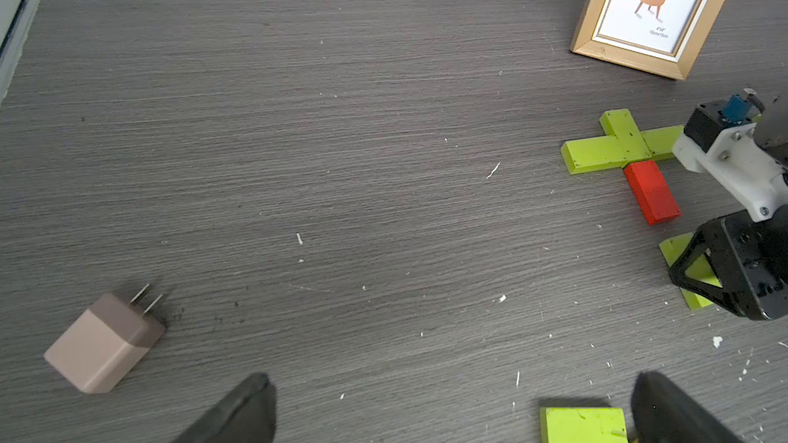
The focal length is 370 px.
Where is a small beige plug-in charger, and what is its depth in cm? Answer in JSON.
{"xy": [102, 341], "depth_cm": 24.2}
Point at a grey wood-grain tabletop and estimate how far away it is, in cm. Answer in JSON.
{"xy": [307, 125], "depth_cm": 36.6}
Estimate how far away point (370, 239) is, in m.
0.322
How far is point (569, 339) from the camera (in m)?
0.308
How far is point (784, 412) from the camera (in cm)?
30.4
